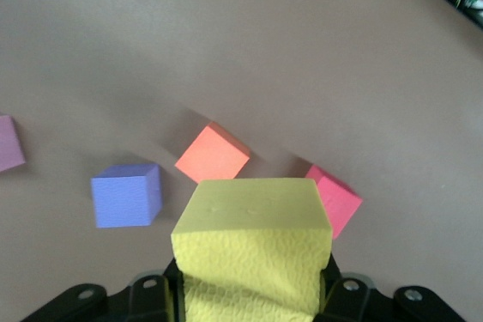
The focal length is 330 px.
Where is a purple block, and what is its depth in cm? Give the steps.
Pixel: (126, 191)
Endpoints: (125, 165), (128, 226)
Apparent size = sqrt((128 - 125)^2 + (226 - 165)^2) = 61 px
True size: about 7.5 cm
Distance from the camera = focal length * true size / apparent size = 330 * 7.5 / 61 = 40.6 cm
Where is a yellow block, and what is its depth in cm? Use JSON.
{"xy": [252, 239], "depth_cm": 12.1}
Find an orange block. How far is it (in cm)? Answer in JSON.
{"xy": [216, 155], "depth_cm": 38.2}
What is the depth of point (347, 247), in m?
0.482
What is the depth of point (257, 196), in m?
0.148
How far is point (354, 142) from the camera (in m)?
0.455
